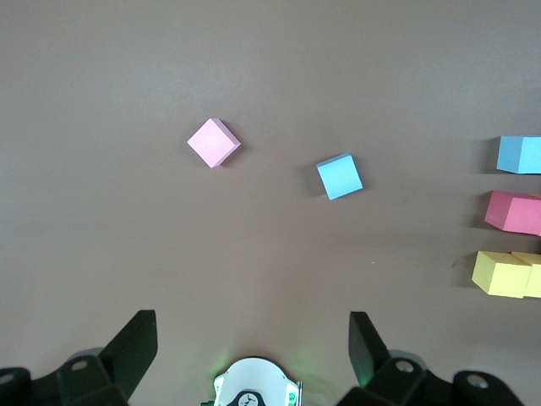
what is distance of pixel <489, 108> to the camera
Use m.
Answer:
0.568 metres
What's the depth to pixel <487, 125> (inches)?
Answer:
22.6 inches
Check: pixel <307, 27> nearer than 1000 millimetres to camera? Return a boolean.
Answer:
true
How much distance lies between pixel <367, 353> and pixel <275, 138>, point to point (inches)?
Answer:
20.7 inches
